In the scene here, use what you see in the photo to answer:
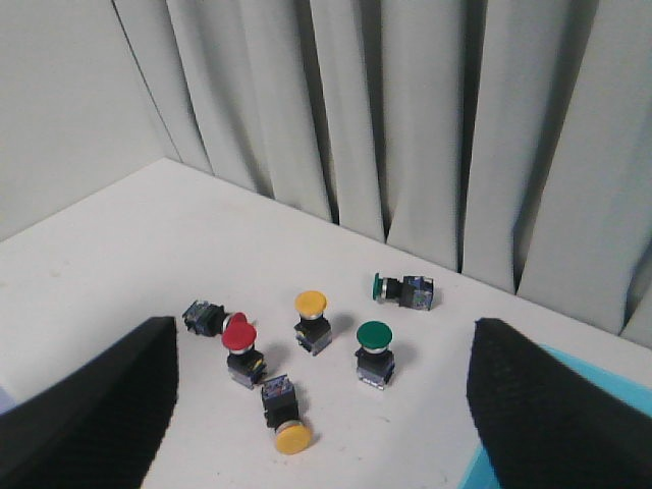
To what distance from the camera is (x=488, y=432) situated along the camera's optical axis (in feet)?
0.35

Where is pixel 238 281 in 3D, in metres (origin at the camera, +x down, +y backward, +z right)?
(0.072, -0.733, -0.123)

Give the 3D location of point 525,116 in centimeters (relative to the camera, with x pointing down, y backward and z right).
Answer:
(-11.7, -50.8, 20.4)

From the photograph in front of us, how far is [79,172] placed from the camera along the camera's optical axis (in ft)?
3.01

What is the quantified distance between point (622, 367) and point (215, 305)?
0.49 m

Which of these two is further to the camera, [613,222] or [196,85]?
[196,85]

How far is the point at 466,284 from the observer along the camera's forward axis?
0.69m

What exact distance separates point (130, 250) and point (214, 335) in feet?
0.84

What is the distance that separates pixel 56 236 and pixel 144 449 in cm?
87.1

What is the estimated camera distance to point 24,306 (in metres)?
0.74

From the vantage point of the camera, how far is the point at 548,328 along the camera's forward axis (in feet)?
2.03

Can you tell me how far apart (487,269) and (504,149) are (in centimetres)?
19.2

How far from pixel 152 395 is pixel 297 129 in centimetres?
66.0

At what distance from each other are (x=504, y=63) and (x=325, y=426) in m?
0.41

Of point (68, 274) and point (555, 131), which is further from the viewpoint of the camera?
point (68, 274)

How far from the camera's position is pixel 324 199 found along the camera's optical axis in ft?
2.65

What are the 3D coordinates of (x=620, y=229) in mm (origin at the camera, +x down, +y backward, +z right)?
(-3, -511, 301)

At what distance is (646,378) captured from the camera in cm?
55.6

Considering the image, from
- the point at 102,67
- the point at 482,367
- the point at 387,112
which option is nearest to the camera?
the point at 482,367

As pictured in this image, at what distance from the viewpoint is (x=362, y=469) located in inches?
19.90

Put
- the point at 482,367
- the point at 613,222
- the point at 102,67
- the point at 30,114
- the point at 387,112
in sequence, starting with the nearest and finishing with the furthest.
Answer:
the point at 482,367, the point at 613,222, the point at 387,112, the point at 30,114, the point at 102,67

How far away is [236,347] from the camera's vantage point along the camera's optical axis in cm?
54.8
